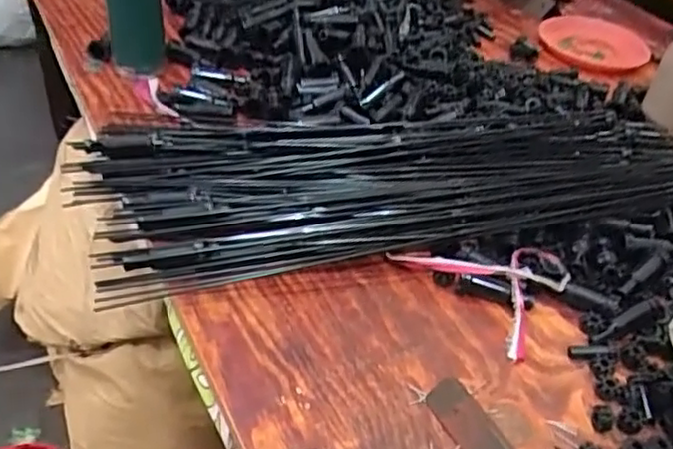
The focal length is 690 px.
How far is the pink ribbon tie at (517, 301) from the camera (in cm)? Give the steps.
Opposite edges: (388, 255), (518, 361)
Physical span: about 14.4 cm
Span in the image = sqrt((518 - 388)^2 + (361 - 255)^2) = 168 px
Distance from the camera = focal length * physical span / span in the image = 690 * 14.4 / 168 = 59.1 cm
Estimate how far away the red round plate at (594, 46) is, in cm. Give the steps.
Opposite edges: (538, 32), (651, 58)
Physical span: about 17.5 cm
Span in the image = sqrt((651 - 538)^2 + (58 - 32)^2) = 116 px
Distance from the camera = focal length * physical span / span in the image = 690 * 17.5 / 116 = 104.1 cm
